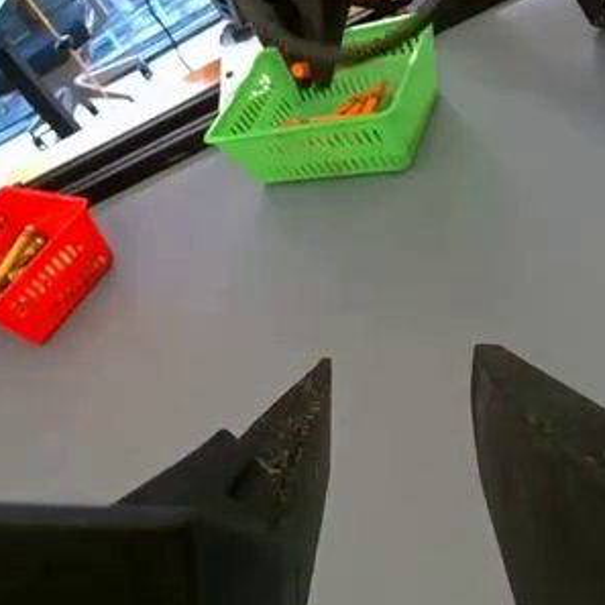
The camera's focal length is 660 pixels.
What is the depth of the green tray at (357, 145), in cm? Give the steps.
True span ≈ 16.0 cm
Edges: (212, 126), (434, 96)
Span in pixels = √((434 - 212)² + (126 - 96)²) = 224 px
Depth = focal length × true span / span in pixels = 660 × 16.0 / 224 = 47.1 cm
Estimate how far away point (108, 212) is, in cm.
58.8
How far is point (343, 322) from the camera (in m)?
0.376
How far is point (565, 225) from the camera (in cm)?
35.2
